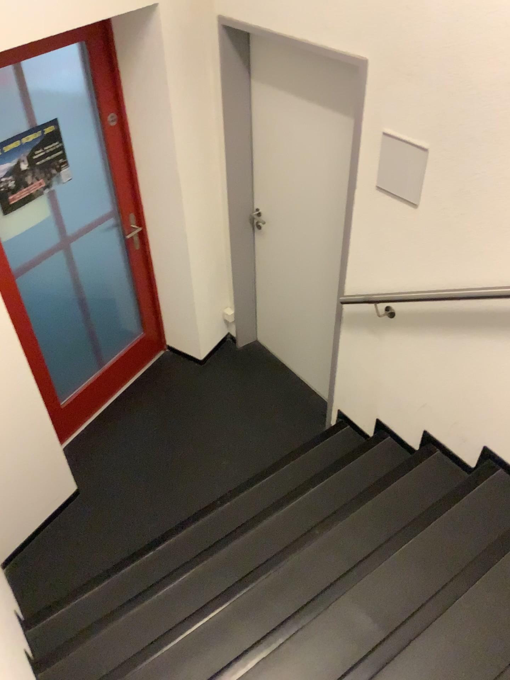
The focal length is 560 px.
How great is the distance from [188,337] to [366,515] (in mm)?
1726

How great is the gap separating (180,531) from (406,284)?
61.2 inches

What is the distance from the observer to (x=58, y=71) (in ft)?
8.09

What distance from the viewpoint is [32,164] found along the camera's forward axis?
8.11 ft

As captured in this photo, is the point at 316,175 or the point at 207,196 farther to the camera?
the point at 207,196

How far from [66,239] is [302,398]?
5.49ft

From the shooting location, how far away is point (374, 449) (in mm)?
2840

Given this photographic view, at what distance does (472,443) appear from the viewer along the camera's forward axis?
2.35 meters

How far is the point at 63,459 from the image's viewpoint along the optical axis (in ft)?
10.2

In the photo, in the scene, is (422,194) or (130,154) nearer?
(422,194)

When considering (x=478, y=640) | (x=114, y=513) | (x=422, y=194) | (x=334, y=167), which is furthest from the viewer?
(x=114, y=513)

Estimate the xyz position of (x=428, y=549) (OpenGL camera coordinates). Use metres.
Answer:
(0.62, -0.78, -2.02)

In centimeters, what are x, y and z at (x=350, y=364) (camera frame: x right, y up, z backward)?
(49, -16, -288)

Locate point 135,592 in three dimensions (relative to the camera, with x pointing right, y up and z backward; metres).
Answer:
(-0.50, -1.09, -2.36)

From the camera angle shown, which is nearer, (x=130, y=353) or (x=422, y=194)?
(x=422, y=194)

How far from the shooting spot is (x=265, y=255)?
3.44m

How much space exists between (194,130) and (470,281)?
1629mm

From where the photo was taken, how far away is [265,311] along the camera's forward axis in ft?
12.2

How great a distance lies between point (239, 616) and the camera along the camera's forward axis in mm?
2021

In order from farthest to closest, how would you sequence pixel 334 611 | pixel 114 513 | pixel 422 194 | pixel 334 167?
pixel 114 513, pixel 334 167, pixel 422 194, pixel 334 611

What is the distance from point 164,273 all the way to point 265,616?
6.82 ft

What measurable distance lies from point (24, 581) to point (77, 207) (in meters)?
1.82

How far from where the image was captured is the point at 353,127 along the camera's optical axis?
2174 millimetres
